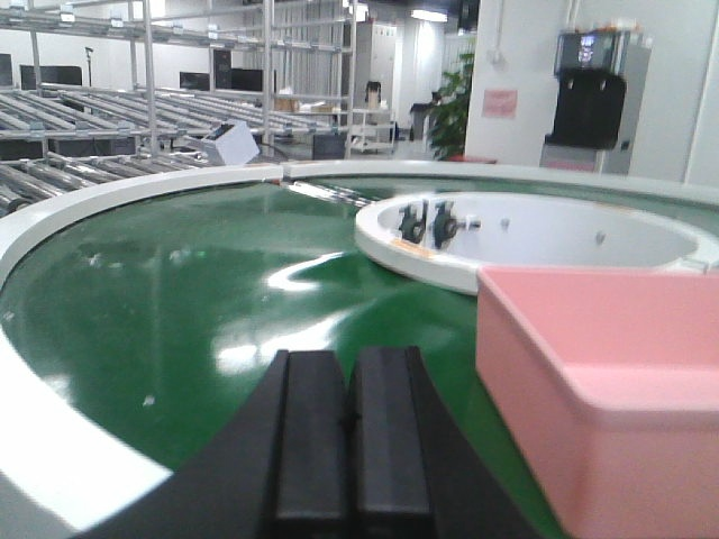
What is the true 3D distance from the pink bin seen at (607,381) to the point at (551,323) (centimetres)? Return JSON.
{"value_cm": 7.1}
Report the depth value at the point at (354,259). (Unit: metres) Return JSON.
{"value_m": 0.823}
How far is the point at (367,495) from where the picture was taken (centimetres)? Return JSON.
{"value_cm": 8.0}
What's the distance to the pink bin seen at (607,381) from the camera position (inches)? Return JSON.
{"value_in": 20.4}
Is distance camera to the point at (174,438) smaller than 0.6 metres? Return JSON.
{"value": true}
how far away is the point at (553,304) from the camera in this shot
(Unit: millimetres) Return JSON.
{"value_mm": 526}
